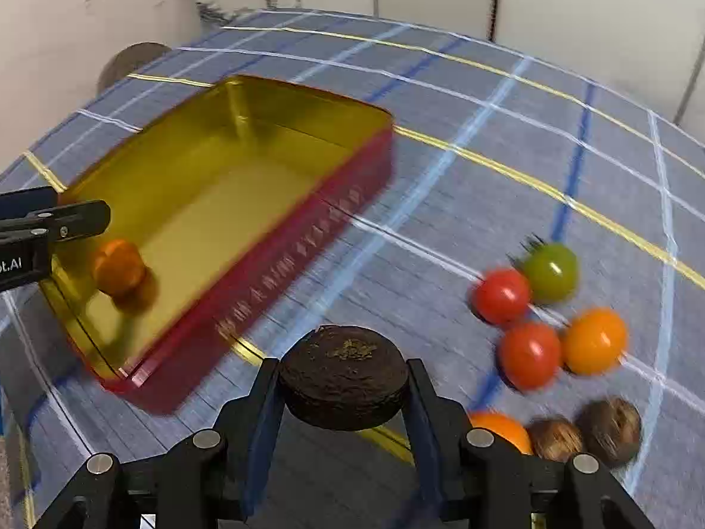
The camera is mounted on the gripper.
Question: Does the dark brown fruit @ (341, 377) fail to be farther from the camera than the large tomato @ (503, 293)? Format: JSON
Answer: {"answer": "yes"}

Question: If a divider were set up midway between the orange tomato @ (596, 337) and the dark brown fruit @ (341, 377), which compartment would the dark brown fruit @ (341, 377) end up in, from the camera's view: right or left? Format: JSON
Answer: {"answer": "left"}

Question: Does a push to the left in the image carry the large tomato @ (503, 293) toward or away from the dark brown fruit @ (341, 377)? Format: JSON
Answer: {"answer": "toward"}

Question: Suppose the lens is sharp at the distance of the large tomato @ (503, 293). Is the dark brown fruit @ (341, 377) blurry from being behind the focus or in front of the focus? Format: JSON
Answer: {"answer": "in front of the focus"}

